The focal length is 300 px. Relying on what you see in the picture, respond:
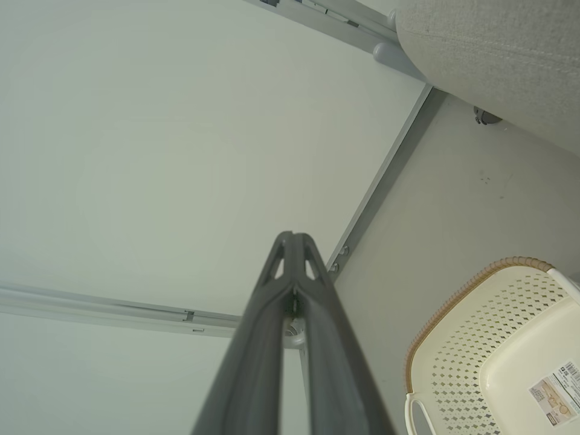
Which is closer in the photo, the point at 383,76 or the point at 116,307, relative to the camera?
the point at 383,76

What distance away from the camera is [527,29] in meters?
0.214

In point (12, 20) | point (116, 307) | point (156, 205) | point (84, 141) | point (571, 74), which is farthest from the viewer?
point (116, 307)

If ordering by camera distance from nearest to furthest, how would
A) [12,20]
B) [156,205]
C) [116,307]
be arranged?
[12,20] < [156,205] < [116,307]

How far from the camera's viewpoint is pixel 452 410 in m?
0.465

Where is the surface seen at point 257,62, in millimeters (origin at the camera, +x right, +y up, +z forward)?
(-74, 355, 701)

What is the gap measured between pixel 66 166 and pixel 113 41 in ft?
1.148

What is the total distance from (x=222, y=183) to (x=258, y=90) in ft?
0.883

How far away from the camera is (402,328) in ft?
2.504

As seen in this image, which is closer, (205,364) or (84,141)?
(84,141)

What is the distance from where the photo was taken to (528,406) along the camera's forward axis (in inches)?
16.96

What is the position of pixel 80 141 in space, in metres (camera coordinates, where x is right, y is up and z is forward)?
(-0.532, 0.194, 0.747)

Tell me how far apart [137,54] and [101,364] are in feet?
2.835

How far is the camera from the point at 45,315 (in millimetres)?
931

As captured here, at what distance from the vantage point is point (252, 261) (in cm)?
103.3

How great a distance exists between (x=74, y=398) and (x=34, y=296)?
41.4 centimetres

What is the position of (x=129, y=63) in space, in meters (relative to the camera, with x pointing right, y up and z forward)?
(-0.359, 0.346, 0.671)

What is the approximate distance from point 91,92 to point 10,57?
173mm

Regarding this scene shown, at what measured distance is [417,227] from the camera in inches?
31.50

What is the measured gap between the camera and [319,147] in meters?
0.824

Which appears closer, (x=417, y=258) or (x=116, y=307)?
(x=417, y=258)

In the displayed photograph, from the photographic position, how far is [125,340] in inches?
36.71

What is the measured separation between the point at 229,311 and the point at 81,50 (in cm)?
93.7
